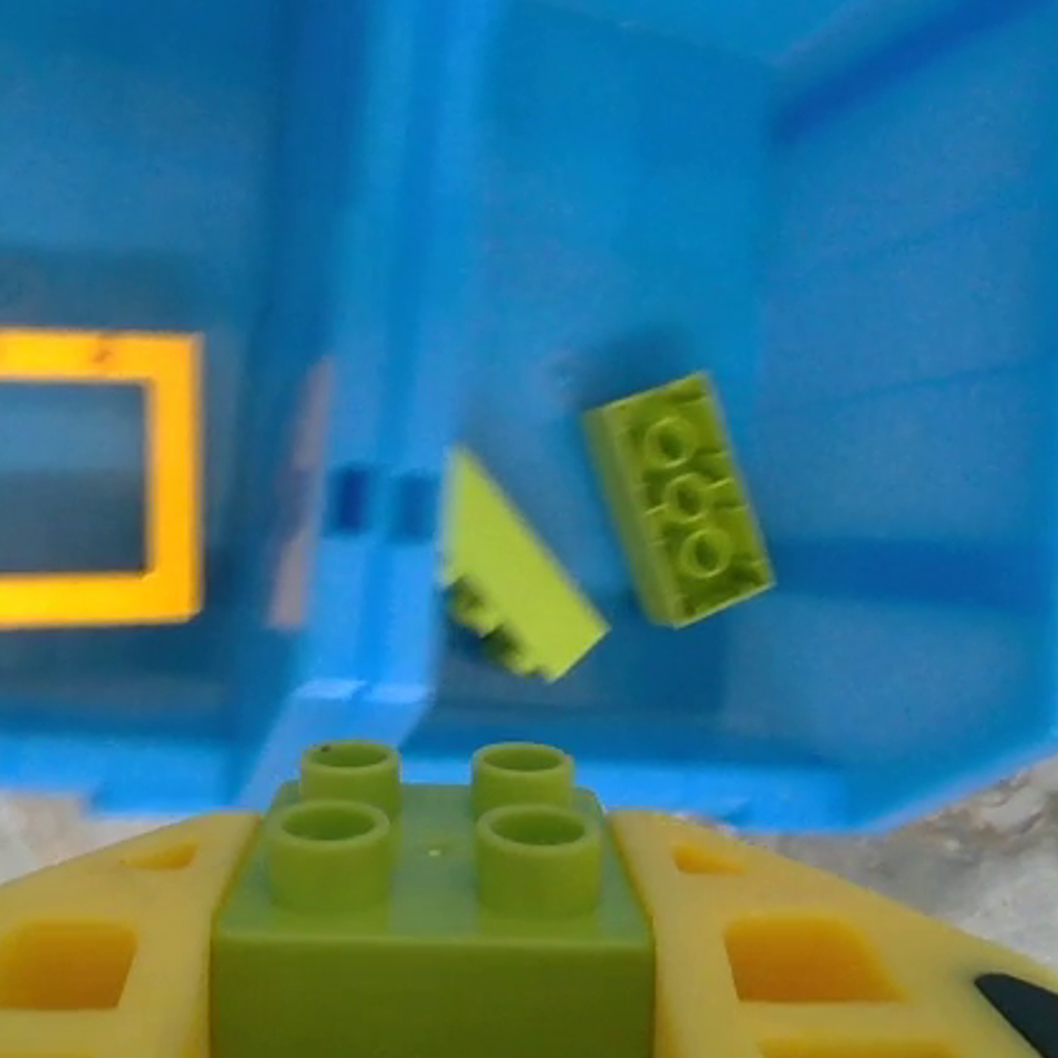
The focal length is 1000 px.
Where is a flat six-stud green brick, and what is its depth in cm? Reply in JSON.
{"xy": [682, 497], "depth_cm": 27.9}
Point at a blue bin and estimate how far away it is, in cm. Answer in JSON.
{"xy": [378, 201], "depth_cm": 16.3}
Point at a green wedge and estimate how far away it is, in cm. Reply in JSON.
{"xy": [510, 575], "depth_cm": 25.0}
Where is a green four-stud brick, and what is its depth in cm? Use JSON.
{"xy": [431, 970], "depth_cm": 6.7}
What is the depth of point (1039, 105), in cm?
21.9
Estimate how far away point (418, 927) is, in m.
0.069
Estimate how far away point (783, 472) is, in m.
0.290
